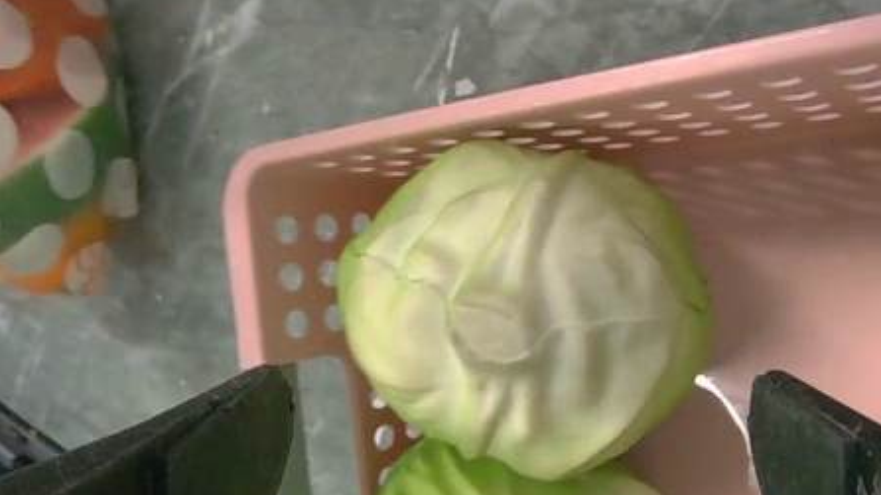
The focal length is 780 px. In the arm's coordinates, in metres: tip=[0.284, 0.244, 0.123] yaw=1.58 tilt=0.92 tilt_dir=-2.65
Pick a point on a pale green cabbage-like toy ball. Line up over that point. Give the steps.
Pale green cabbage-like toy ball: at (523, 296)
Where the gripper would land: (588, 359)
Gap right in the image ≈ -0.011 m
Gap up in the image ≈ 0.013 m
Image right, in the arm's axes = (cos(yaw), sin(yaw)) = (cos(1.58), sin(1.58)) = (-0.009, 1.000)
Image up, in the arm's axes = (-sin(yaw), cos(yaw)) = (-1.000, -0.009)
Move = gap right · image right + gap up · image up = -0.011 · (-0.009, 1.000) + 0.013 · (-1.000, -0.009) = (-0.013, -0.011) m
Target = tip + move = (0.284, 0.244) + (-0.013, -0.011) = (0.271, 0.233) m
Distance to move = √((-0.013)² + (-0.011)²) = 0.017 m
Lined up to begin with (within 0.02 m)? 0.017 < 0.02, so yes
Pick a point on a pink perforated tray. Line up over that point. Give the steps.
Pink perforated tray: at (816, 148)
Where the gripper would land: (588, 359)
Gap right in the image ≈ 0.028 m
Gap up in the image ≈ 0.051 m
Image right, in the arm's axes = (cos(yaw), sin(yaw)) = (cos(1.58), sin(1.58)) = (-0.009, 1.000)
Image up, in the arm's axes = (-sin(yaw), cos(yaw)) = (-1.000, -0.009)
Move = gap right · image right + gap up · image up = 0.028 · (-0.009, 1.000) + 0.051 · (-1.000, -0.009) = (-0.051, 0.028) m
Target = tip + move = (0.284, 0.244) + (-0.051, 0.028) = (0.233, 0.272) m
Distance to move = √((-0.051)² + 0.028²) = 0.058 m
Lined up to begin with (within 0.02 m)? 0.058 ≥ 0.02, so no
